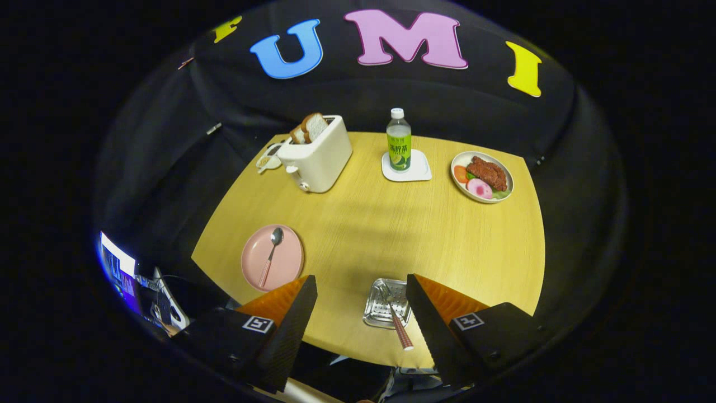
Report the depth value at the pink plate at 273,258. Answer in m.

About 0.424 meters

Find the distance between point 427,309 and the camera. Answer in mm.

About 93 millimeters

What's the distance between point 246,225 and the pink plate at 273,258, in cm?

About 19.6 centimeters

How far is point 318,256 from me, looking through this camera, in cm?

About 41.6 centimeters

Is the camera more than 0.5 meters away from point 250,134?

Yes

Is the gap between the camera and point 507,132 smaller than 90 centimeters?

Yes

